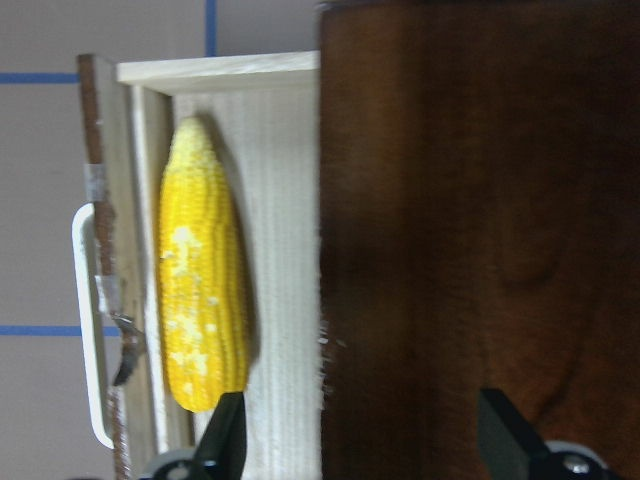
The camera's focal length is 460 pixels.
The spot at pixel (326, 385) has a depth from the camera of 24 cm.
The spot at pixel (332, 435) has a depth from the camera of 24 cm.
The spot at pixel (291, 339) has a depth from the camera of 33 cm.
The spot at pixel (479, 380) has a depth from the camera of 24 cm.
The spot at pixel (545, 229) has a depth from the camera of 23 cm.
